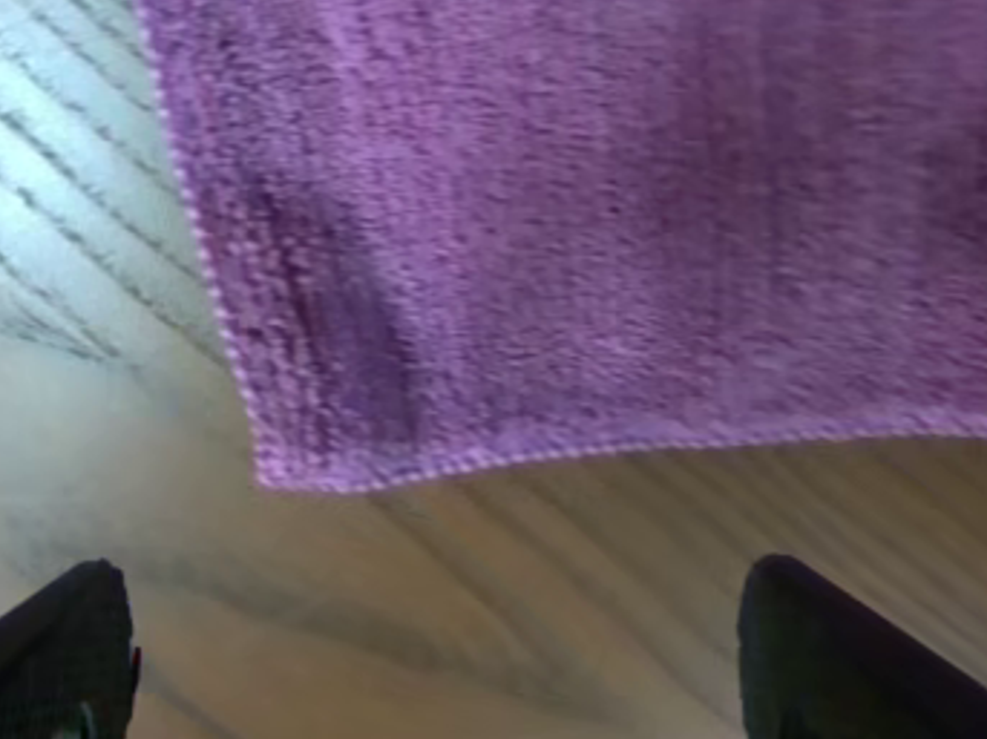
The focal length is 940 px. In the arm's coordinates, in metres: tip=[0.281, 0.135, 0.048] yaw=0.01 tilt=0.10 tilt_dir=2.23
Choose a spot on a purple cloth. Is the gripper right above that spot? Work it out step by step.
Purple cloth: at (761, 104)
Spot straight below the gripper: (445, 388)
Gap right in the image ≈ 0.042 m
Gap up in the image ≈ 0.045 m
Image right, in the arm's axes = (cos(yaw), sin(yaw)) = (cos(0.01), sin(0.01)) = (1.000, 0.010)
Image up, in the arm's axes = (-sin(yaw), cos(yaw)) = (-0.010, 1.000)
Move = gap right × image right + gap up × image up = 0.042 × (1.000, 0.010) + 0.045 × (-0.010, 1.000) = (0.042, 0.045) m
Target = tip + move = (0.281, 0.135) + (0.042, 0.045) = (0.323, 0.180) m
Length of the move = √(0.042² + 0.045²) = 0.062 m
Lined up (within 0.02 m)? 0.062 ≥ 0.02, so no
